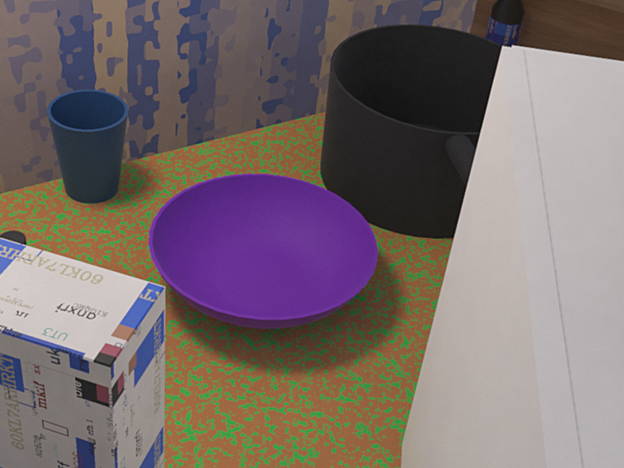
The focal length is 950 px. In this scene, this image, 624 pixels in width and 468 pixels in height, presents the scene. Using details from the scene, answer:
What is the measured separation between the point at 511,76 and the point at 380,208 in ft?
1.334

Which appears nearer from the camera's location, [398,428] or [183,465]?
[183,465]

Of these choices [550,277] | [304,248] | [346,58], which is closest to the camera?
[550,277]

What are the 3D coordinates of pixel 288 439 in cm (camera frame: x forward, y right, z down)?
(67.1, -1.7, 14.5)

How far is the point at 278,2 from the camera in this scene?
3.386ft

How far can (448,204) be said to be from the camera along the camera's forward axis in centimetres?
84.3

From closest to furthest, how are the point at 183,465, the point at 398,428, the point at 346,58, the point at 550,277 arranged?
the point at 550,277, the point at 183,465, the point at 398,428, the point at 346,58

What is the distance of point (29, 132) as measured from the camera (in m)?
0.954

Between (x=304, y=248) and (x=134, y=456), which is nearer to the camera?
(x=134, y=456)

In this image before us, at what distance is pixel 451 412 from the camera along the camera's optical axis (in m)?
0.467

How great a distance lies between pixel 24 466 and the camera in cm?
48.8

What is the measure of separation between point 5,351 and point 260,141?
55.5 centimetres

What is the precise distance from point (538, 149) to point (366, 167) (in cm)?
43.8

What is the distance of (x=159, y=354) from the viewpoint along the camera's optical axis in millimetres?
484

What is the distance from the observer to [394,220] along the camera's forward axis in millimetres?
861

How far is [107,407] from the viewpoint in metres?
0.437

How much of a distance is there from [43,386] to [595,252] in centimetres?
25.5

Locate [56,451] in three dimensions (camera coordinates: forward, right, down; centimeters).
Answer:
(47.1, -12.6, 10.8)

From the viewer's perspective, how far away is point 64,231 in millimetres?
823

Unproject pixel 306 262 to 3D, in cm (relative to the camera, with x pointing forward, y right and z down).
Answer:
(81.6, -0.5, 2.5)

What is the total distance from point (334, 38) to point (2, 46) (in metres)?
0.389

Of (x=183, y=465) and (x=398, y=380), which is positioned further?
(x=398, y=380)

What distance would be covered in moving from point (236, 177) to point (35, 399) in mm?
409
